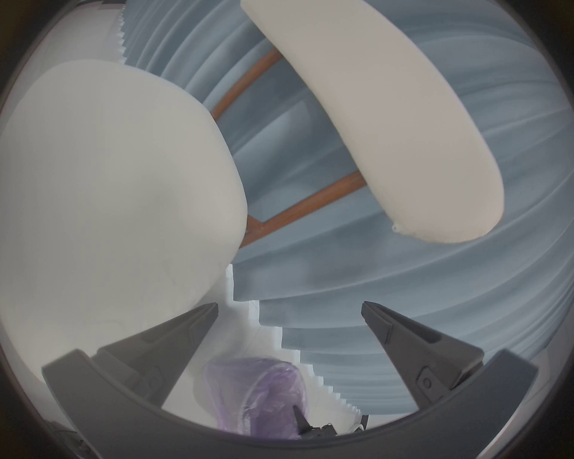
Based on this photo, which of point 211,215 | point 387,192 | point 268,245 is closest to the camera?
point 387,192

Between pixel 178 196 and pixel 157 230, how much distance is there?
0.05m

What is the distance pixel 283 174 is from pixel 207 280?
0.35 meters

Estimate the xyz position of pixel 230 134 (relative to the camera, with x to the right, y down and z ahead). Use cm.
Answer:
(-16.5, -28.1, 39.4)

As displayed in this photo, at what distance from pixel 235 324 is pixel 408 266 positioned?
64.4 centimetres

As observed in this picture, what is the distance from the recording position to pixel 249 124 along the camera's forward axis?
37.1 cm

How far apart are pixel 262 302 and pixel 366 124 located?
0.69m

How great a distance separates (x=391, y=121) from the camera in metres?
0.13

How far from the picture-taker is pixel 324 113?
10.19 inches

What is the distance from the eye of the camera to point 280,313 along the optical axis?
568mm

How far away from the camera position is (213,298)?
1.788ft

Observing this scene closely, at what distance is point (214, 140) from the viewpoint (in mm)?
226

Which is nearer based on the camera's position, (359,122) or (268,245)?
(359,122)

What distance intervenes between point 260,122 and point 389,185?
360mm

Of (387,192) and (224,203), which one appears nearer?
(387,192)

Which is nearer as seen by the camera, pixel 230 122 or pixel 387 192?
pixel 387 192

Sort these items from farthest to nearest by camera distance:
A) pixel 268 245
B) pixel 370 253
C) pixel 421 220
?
pixel 268 245
pixel 370 253
pixel 421 220

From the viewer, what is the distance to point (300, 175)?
0.40 meters

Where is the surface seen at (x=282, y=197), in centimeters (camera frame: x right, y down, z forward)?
(-1.1, -9.1, 42.3)

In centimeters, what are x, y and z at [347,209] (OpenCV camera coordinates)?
(14.1, -4.7, 34.5)

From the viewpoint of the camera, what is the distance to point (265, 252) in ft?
1.74

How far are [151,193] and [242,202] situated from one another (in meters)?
0.14

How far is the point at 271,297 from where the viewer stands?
462 millimetres
